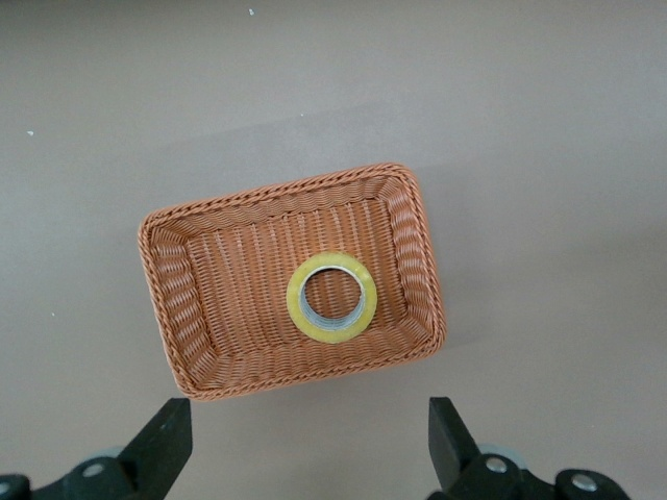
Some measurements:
The z-distance from the camera to the basket located at <167, 302> is 0.493 m.
The estimated depth of the point at <324, 111> from the camera is 0.524 m.
The distance from the camera to the point at <363, 425> is 0.565 m.
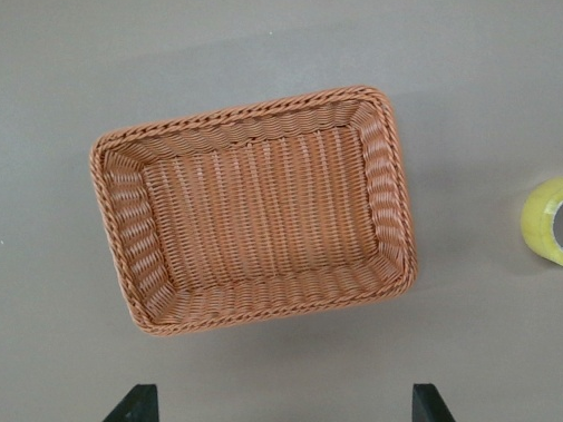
The z-distance from the camera to the empty brown wicker basket located at <122, 237> is 0.509 m.
The estimated depth of the point at <48, 285> from the camera is 0.579 m.
The distance from the camera to the point at <327, 364> is 0.567 m.
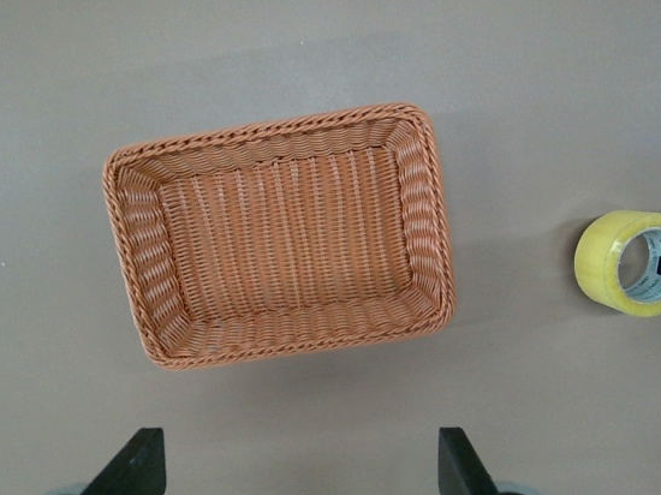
The z-distance from the camera to the point at <182, 71> is 0.515 m.
The estimated depth of the basket located at <149, 331> from the camera is 0.497 m.
The distance from the camera to the point at <343, 460> is 0.581 m.
